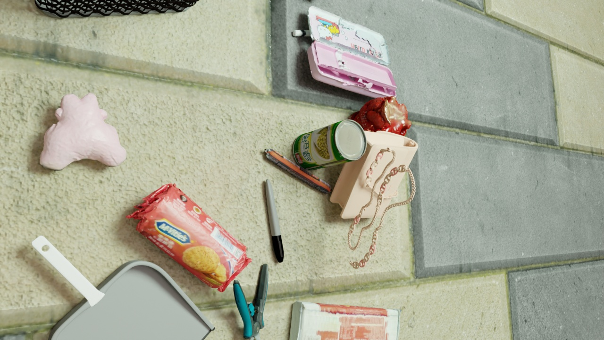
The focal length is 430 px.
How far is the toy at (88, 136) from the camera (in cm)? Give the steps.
Edge pixels: (40, 154), (126, 154)
Real size ≈ 10.8 cm
Size in pixels = 126 - 40 = 86 px
Distance = focal length * real size / size in pixels = 430 * 10.8 / 86 = 54.0 cm
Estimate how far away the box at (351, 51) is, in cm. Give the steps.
Edge pixels: (310, 7), (395, 95)
Real size ≈ 23.2 cm
Size in pixels = sqrt((395 - 310)^2 + (95 - 7)^2) = 122 px
Distance = focal length * real size / size in pixels = 430 * 23.2 / 122 = 81.8 cm
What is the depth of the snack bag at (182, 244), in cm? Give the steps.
Edge pixels: (143, 198), (235, 278)
Real size ≈ 16.9 cm
Size in pixels = sqrt((235 - 143)^2 + (278 - 198)^2) = 122 px
Distance = focal length * real size / size in pixels = 430 * 16.9 / 122 = 59.6 cm
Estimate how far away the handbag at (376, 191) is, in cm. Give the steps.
Edge pixels: (415, 141), (349, 247)
Real size ≈ 20.9 cm
Size in pixels = sqrt((415 - 349)^2 + (247 - 141)^2) = 125 px
Distance = focal length * real size / size in pixels = 430 * 20.9 / 125 = 71.9 cm
